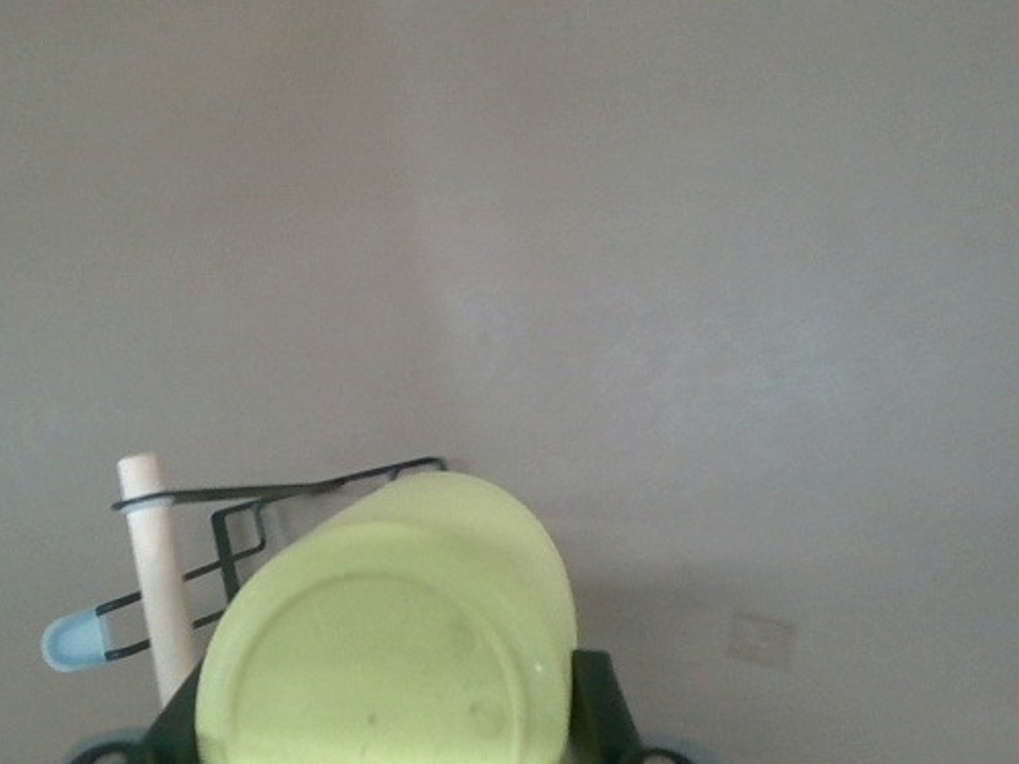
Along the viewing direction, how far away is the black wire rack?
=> around 424 millimeters
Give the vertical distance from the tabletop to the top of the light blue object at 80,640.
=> around 157 millimeters
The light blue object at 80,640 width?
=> around 24 millimeters
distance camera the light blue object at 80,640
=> around 275 millimeters
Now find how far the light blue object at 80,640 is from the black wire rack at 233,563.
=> around 149 millimeters
